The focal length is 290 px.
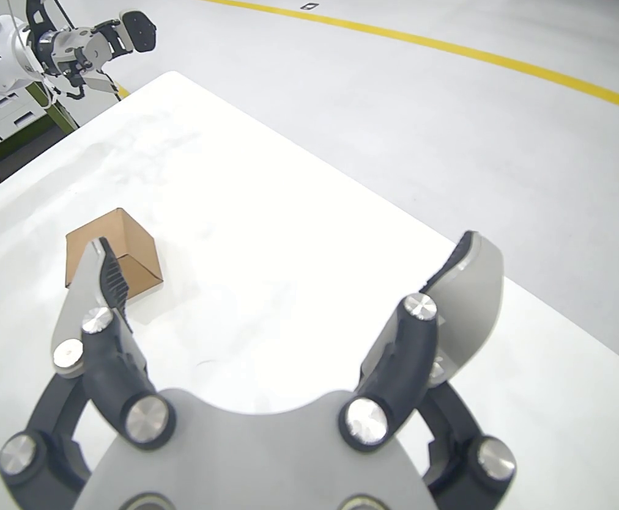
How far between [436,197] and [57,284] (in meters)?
1.147

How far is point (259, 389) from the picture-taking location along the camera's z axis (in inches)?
12.20

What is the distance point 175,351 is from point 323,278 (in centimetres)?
19.3

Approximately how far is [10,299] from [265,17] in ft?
8.118

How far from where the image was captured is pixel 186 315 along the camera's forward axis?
356 millimetres

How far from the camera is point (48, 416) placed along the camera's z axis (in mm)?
64

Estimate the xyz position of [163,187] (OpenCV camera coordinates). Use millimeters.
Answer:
(-246, -114, 457)

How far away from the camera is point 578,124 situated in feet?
3.906

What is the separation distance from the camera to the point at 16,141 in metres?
0.797

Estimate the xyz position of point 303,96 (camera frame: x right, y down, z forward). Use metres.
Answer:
(-0.029, -0.855, 1.469)

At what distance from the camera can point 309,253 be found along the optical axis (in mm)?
370

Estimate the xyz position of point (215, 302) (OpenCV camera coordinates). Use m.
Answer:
(-0.116, 0.058, 0.358)

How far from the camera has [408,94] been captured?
4.581 ft

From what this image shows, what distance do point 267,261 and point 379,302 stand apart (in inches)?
5.58

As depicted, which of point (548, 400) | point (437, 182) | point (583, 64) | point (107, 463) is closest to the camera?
point (107, 463)

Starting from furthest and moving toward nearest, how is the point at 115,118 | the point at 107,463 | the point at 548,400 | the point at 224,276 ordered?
the point at 115,118 > the point at 224,276 > the point at 548,400 > the point at 107,463

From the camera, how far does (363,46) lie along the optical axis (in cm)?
163.5

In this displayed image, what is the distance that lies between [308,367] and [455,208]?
0.977 meters

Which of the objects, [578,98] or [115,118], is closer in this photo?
[115,118]

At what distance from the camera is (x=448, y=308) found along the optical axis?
0.093 m

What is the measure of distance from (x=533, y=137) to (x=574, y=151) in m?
0.151

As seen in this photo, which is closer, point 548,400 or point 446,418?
point 446,418

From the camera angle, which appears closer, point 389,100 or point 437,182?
point 437,182
